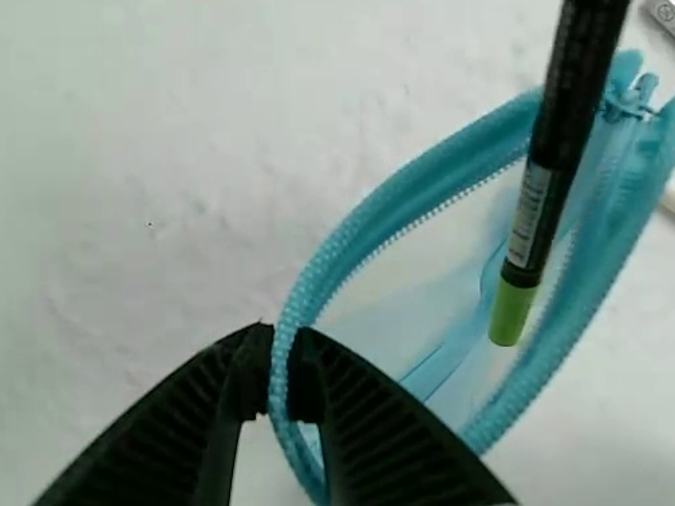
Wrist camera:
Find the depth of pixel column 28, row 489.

297 mm.

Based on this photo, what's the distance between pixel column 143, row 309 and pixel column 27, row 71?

153 mm.

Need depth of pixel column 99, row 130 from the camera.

330 mm.

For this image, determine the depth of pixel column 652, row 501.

288 mm.

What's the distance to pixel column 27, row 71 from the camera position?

337 mm.

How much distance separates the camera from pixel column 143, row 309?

311 mm.

